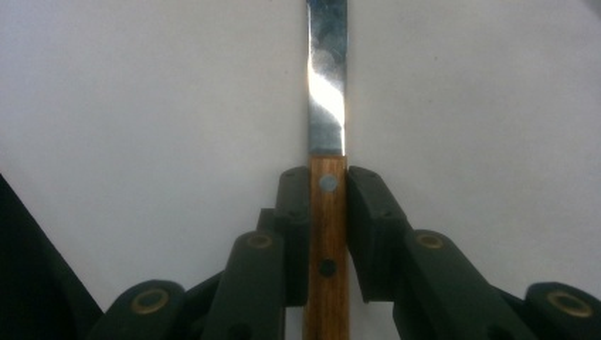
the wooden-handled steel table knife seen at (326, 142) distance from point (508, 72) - 8.3 centimetres
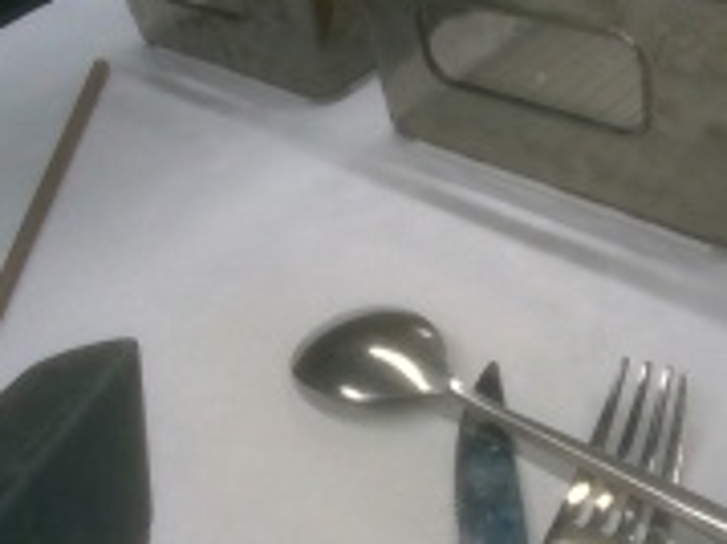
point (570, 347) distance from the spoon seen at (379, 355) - 5.3 centimetres
